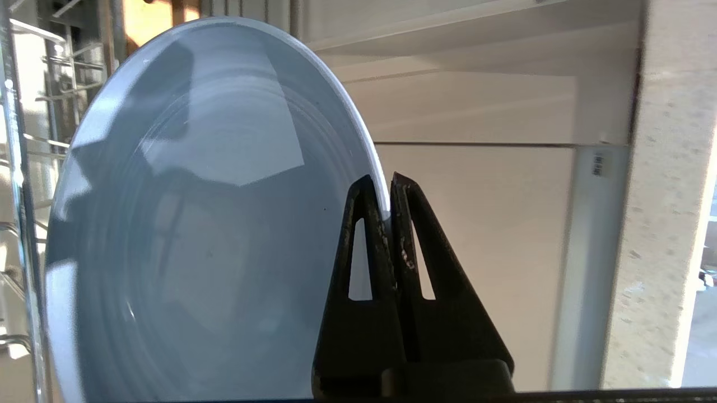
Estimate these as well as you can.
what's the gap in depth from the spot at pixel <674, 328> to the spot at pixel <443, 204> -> 106 millimetres
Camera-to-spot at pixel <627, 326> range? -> 245 millimetres
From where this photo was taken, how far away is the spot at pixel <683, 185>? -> 220 millimetres
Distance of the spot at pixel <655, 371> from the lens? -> 238 millimetres
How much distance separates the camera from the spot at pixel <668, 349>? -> 233 millimetres
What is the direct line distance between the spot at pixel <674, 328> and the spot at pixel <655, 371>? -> 32 millimetres
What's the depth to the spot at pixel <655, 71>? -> 223 millimetres
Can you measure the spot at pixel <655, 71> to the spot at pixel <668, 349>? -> 176 millimetres
